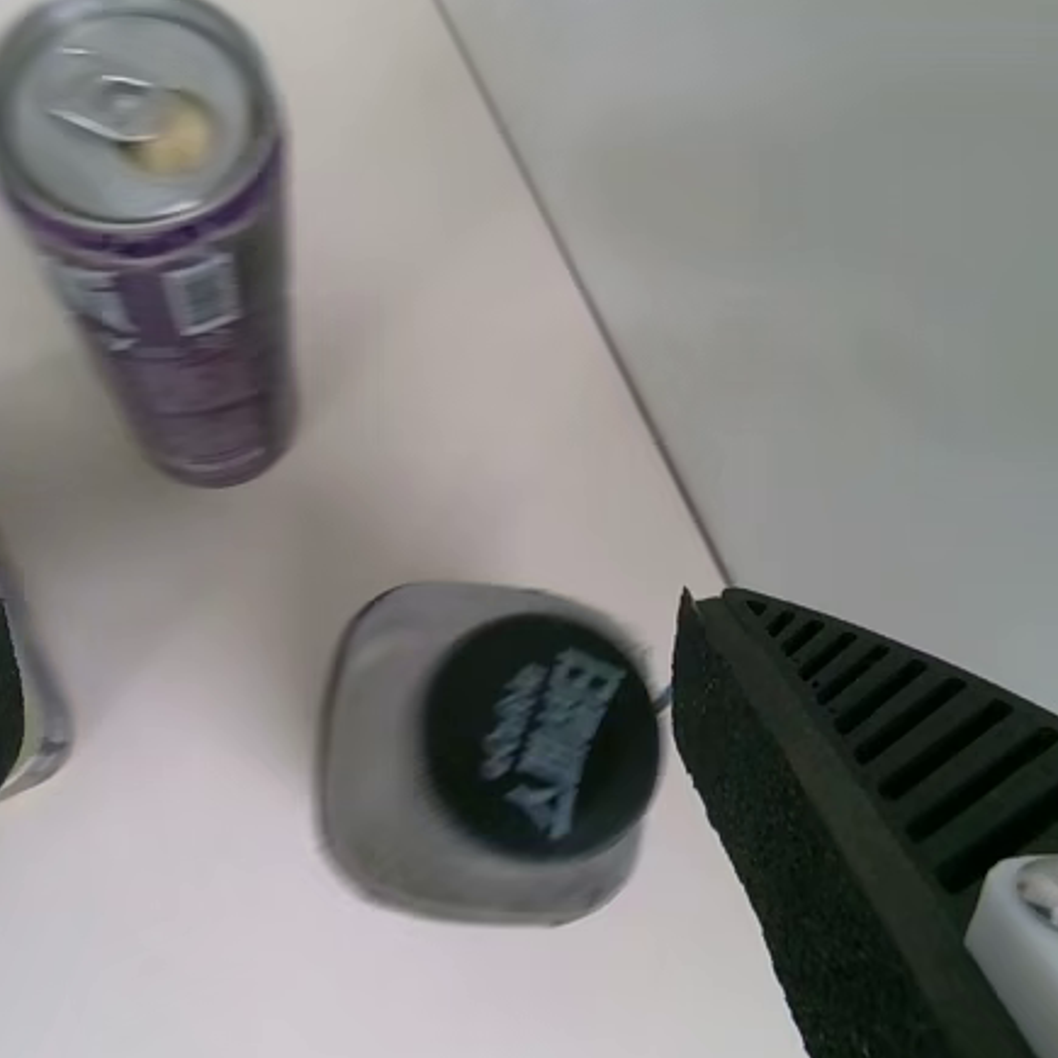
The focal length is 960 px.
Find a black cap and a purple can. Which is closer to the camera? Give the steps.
Black cap: at (541, 718), depth ≈ 14.5 cm
Purple can: at (134, 125), depth ≈ 17.8 cm
Compare the depths: 14.5 < 17.8
Answer: black cap
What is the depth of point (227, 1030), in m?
0.282
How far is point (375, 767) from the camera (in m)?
0.151
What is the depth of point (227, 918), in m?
0.289
